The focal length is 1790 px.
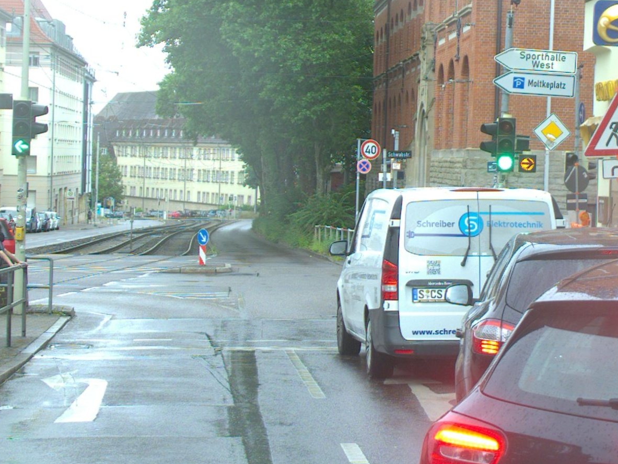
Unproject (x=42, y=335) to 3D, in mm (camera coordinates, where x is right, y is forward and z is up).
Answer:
(-3353, 22595, -1289)

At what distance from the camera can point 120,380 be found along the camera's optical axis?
17143 mm

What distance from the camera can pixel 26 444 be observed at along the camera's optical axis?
12223 mm

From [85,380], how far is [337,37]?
199 ft

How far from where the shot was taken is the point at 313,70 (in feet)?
248

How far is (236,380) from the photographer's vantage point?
1717 centimetres

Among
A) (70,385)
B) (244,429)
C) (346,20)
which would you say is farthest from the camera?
(346,20)

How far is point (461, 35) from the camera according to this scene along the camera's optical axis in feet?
202

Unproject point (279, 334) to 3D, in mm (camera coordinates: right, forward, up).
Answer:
(-389, 23707, -1350)

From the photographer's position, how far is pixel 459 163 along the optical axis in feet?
195

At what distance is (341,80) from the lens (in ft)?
257

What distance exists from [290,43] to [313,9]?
229cm

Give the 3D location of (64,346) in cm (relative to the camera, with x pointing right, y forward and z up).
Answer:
(-295, 2165, -137)

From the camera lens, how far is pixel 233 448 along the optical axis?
1204cm

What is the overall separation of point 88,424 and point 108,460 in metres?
2.26

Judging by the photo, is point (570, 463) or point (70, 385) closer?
point (570, 463)

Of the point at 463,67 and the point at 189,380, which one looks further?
the point at 463,67

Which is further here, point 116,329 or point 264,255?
point 264,255

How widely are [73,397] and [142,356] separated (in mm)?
4733

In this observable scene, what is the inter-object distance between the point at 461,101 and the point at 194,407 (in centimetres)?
4637

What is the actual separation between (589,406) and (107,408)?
1041 cm

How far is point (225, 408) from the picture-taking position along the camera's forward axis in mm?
14537

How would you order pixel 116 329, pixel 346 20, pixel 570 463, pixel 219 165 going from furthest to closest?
pixel 346 20 → pixel 219 165 → pixel 116 329 → pixel 570 463
